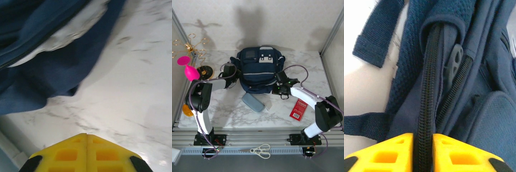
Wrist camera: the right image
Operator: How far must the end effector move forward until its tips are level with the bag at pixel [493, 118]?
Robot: Approx. 5 centimetres
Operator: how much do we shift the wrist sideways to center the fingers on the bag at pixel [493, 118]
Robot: Right: 7 centimetres
